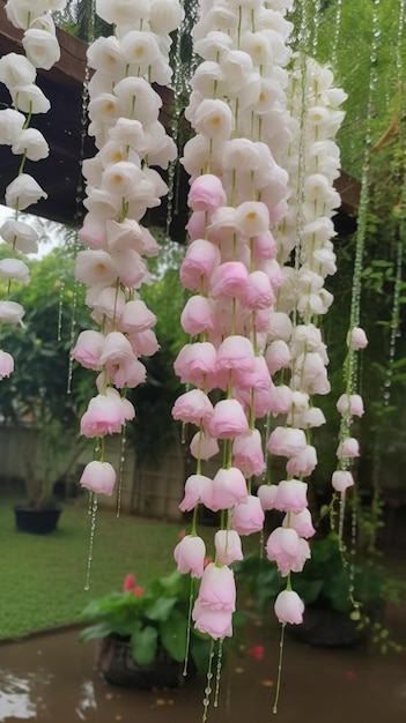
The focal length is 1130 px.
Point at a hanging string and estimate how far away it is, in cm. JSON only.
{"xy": [91, 539], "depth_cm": 182.1}
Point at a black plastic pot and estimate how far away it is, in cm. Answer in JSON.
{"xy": [134, 672], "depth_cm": 359.6}
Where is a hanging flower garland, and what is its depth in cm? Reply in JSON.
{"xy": [253, 290], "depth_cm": 163.3}
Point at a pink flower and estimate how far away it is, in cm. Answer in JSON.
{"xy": [105, 415], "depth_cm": 164.6}
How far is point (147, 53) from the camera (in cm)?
170.4
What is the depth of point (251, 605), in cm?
415.8
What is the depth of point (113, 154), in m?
1.693
